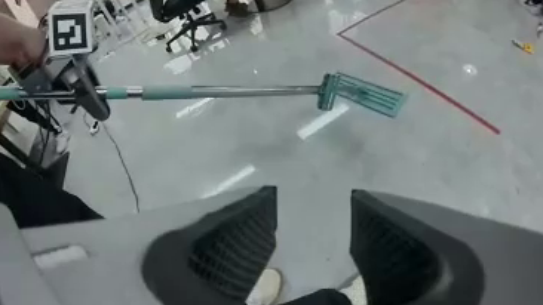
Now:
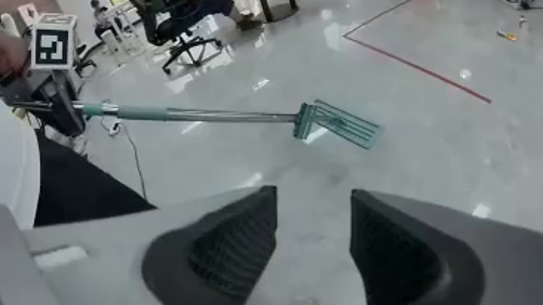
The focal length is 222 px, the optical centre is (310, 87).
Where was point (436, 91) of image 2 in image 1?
[436, 111]
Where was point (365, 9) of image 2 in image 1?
[369, 0]
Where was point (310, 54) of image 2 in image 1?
[299, 53]
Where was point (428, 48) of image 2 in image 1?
[431, 54]
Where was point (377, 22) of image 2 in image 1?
[381, 17]
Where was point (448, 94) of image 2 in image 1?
[449, 116]
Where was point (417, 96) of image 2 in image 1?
[412, 117]
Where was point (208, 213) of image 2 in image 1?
on the gripper
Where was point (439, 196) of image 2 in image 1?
hidden
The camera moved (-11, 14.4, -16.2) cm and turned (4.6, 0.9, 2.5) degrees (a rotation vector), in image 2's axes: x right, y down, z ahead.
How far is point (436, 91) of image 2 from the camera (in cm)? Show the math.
Same point in image 1: (436, 111)
Lens distortion: too large to triangulate
Depth ≈ 112.2 cm
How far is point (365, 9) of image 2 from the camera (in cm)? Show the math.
Same point in image 1: (369, 0)
Lens distortion: small
Corrected for the turn = (369, 0) rotated by (-4.6, -0.9, -2.5) degrees = (360, 18)
Shift in y = 18 - 9 = 9 px, too small to triangulate
Depth ≈ 208.2 cm
